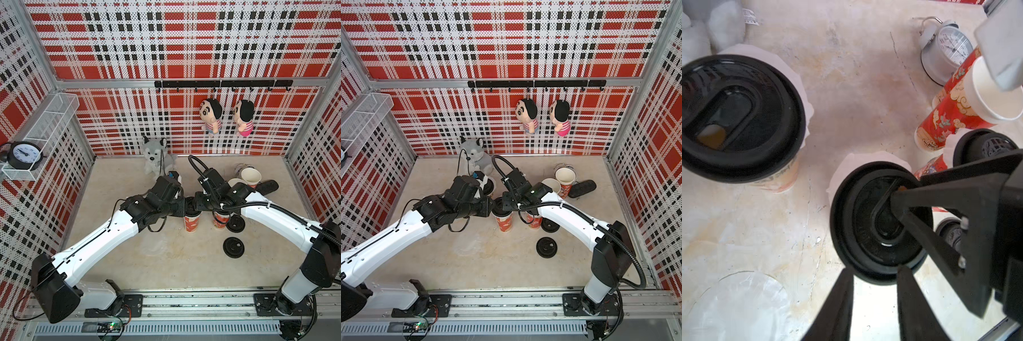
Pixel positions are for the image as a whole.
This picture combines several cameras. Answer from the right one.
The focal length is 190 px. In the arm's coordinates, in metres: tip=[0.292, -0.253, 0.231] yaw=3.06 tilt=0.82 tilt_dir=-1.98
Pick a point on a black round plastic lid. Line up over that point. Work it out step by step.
Black round plastic lid: pixel (858, 224)
Spot straight below the gripper: (855, 264)
Error right in the image ≈ 0.002 m
Error up in the image ≈ 0.024 m
Image right, in the arm's axes = (cos(yaw), sin(yaw)) = (cos(3.06), sin(3.06)) = (-0.997, 0.082)
Image up, in the arm's axes = (-sin(yaw), cos(yaw)) = (-0.082, -0.997)
Move = error right · image right + error up · image up = 0.002 · (-0.997, 0.082) + 0.024 · (-0.082, -0.997) = (-0.004, -0.024) m
Target = tip + move = (0.292, -0.253) + (-0.004, -0.024) = (0.288, -0.277) m
Length of the move = √((-0.004)² + (-0.024)²) = 0.024 m
Lined up to begin with (within 0.02 m)? 0.024 ≥ 0.02, so no
